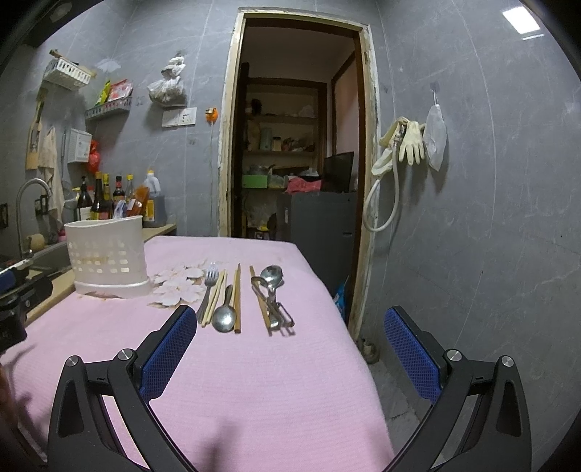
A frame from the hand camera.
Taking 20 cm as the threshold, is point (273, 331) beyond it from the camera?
yes
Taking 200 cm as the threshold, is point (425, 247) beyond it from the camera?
no
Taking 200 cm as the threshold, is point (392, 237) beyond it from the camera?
no
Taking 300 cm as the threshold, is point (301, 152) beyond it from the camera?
no
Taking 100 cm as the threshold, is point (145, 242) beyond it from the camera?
no
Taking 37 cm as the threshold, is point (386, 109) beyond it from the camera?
yes
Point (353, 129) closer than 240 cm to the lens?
yes
